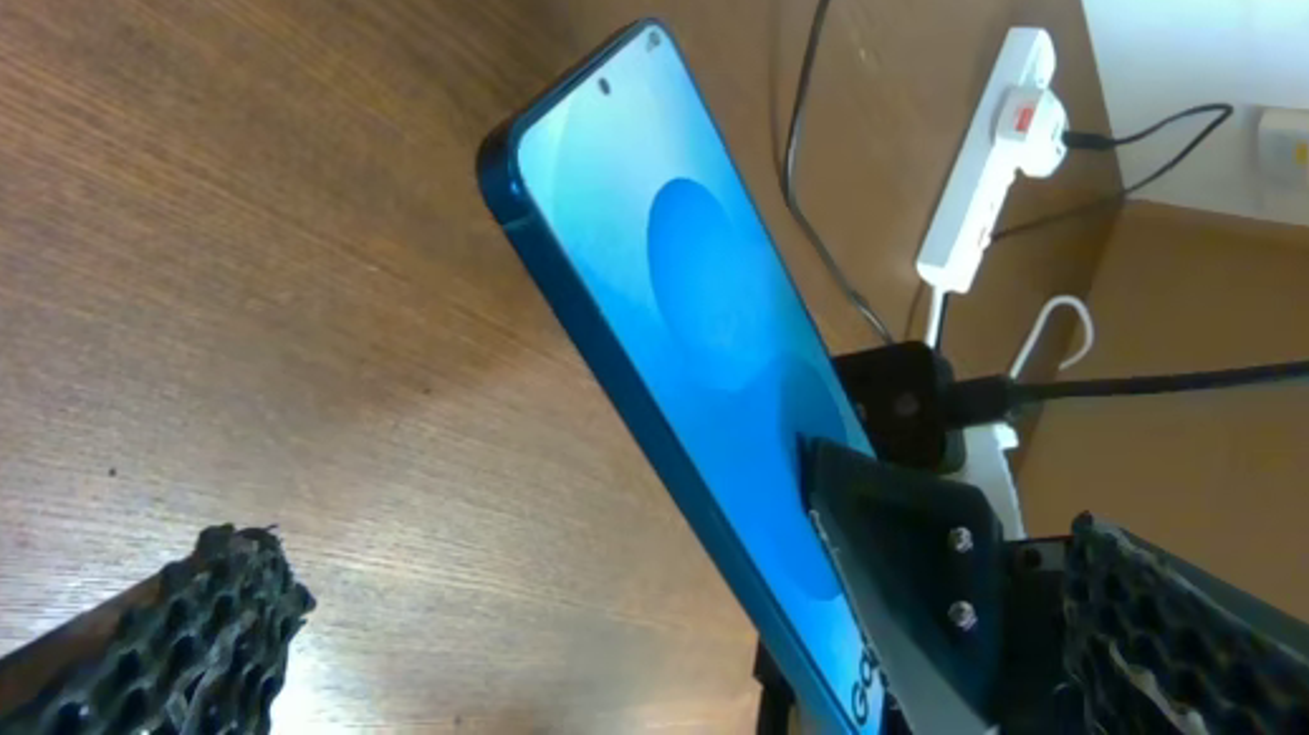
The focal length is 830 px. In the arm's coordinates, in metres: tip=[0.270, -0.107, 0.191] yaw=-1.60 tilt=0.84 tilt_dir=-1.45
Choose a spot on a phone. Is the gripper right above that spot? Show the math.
Phone: pixel (615, 190)
Spot straight below the gripper: (128, 232)
Offset right in the picture ≈ 0.039 m
Offset up in the picture ≈ 0.030 m
Picture right, in the arm's axes = (cos(yaw), sin(yaw)) = (cos(-1.60), sin(-1.60)) = (-0.029, -1.000)
Picture up, in the arm's axes = (-sin(yaw), cos(yaw)) = (1.000, -0.029)
Move = offset right × picture right + offset up × picture up = 0.039 × (-0.029, -1.000) + 0.030 × (1.000, -0.029) = (0.029, -0.040) m
Target = tip + move = (0.270, -0.107) + (0.029, -0.040) = (0.299, -0.147) m
Distance to move = √(0.029² + (-0.040)²) = 0.049 m
Lined up (within 0.02 m)? 0.049 ≥ 0.02, so no
